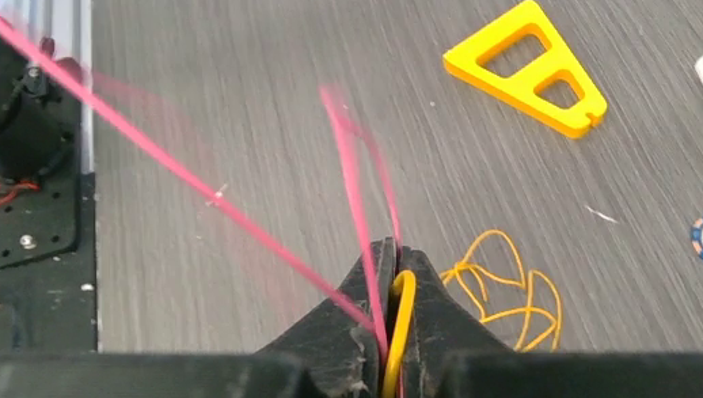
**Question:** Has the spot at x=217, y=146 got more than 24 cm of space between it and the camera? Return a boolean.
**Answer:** True

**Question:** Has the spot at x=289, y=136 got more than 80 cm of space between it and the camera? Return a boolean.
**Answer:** False

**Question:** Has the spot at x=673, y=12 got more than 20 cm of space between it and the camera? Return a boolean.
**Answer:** True

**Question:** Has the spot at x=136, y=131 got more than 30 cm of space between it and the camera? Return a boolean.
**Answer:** True

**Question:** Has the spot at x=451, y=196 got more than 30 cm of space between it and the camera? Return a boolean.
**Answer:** True

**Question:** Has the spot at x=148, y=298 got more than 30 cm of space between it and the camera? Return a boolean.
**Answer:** True

